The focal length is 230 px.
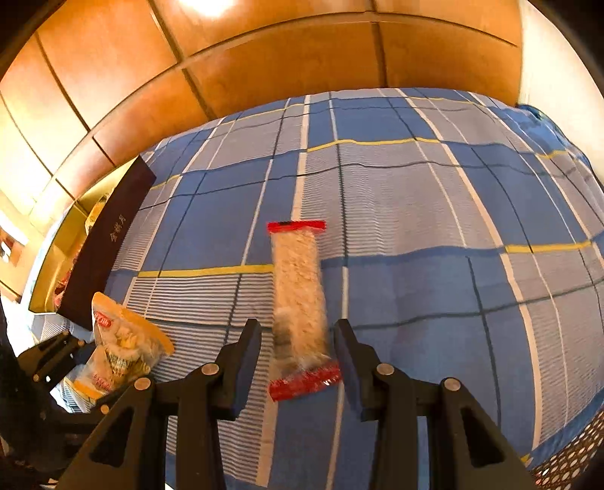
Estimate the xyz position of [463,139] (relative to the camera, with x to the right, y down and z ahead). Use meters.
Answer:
(0.209, -0.156, 0.205)

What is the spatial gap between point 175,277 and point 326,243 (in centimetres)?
13.7

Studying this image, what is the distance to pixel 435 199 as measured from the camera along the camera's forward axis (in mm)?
169

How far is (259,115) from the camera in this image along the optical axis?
34.4cm

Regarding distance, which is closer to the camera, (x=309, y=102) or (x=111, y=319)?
(x=111, y=319)

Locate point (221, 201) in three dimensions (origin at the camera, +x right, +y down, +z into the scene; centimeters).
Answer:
(-8.1, -6.6, 23.5)

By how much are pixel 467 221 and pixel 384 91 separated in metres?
0.32

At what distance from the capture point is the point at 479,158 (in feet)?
0.60

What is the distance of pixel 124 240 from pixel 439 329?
356 millimetres

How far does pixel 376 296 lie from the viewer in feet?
0.46

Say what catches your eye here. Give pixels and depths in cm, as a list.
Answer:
- long red-ended cracker pack (300,301): 13.0 cm

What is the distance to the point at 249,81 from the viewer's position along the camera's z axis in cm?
36.1

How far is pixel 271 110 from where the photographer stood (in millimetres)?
346

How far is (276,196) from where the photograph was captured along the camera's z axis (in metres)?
0.22

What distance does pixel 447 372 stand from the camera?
0.10 m

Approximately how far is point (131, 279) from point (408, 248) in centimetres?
26.9

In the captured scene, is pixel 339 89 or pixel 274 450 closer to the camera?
pixel 274 450
